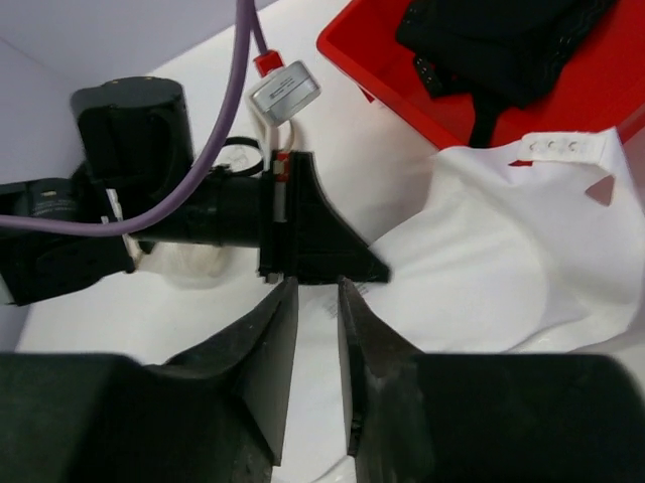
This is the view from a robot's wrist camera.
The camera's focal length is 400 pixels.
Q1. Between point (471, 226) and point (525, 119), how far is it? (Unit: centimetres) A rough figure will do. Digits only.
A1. 11

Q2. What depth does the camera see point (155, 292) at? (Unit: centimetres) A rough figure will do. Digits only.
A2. 52

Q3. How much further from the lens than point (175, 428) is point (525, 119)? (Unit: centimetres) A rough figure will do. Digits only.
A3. 29

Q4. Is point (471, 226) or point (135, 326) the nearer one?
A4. point (471, 226)

